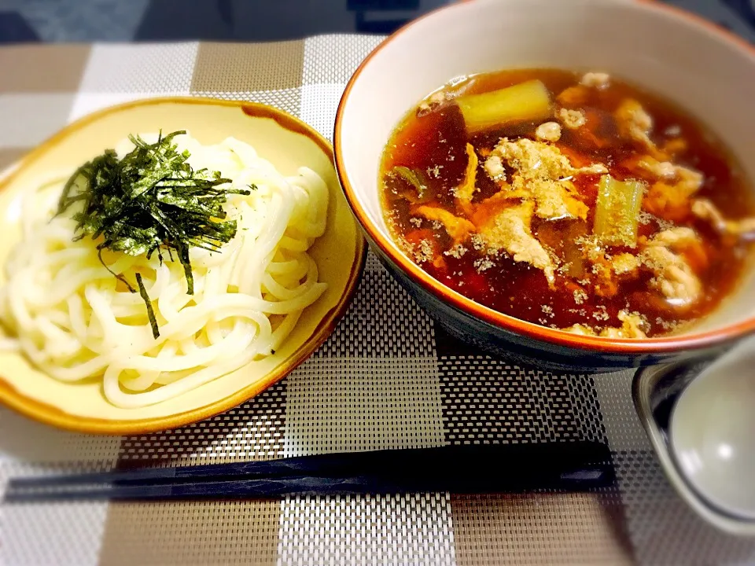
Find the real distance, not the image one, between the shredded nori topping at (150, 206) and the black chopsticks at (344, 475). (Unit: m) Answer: Roughly 0.132 metres.
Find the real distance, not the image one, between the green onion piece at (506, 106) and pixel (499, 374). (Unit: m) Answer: Roughly 0.115 metres.
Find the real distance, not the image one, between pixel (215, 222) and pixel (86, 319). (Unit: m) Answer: Roughly 0.067 metres.
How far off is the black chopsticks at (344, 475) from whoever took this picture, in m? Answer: Roughly 0.232 metres from the viewpoint.
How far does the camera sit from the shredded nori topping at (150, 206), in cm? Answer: Roughly 26.5 centimetres.
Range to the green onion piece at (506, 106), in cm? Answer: Depth: 28.1 centimetres.
